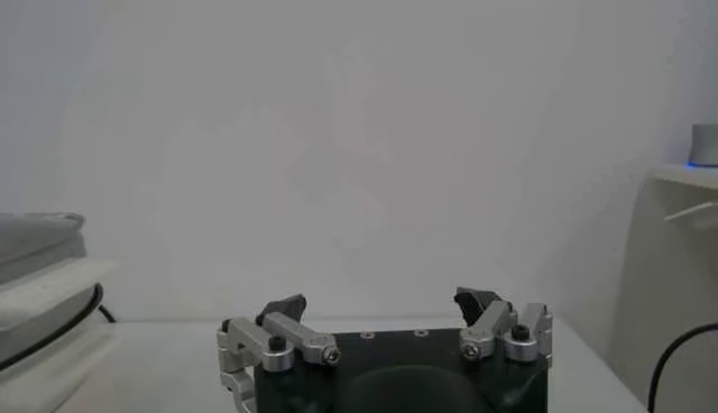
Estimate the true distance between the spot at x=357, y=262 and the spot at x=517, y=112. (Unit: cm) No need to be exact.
31 centimetres
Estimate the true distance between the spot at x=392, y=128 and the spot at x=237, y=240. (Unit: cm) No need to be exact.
29 centimetres
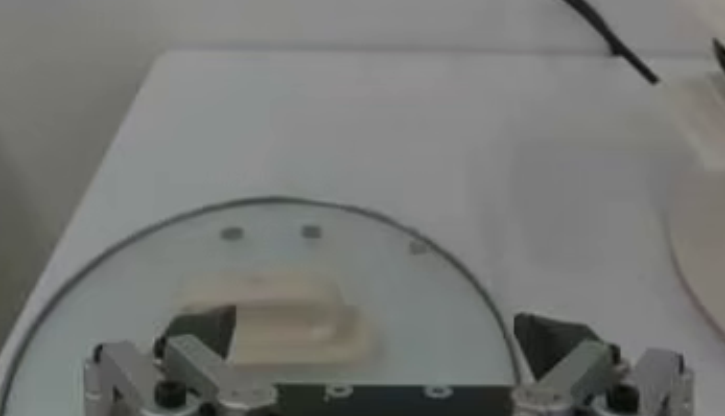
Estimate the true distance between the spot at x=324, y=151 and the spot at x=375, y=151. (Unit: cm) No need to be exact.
4 centimetres
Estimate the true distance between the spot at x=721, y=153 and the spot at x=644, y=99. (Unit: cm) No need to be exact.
29 centimetres
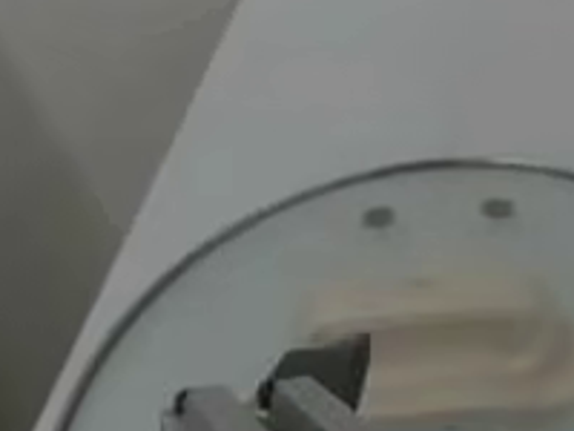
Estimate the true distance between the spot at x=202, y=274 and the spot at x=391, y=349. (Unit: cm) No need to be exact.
13 centimetres
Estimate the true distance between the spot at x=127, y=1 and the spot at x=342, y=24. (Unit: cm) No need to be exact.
19 centimetres
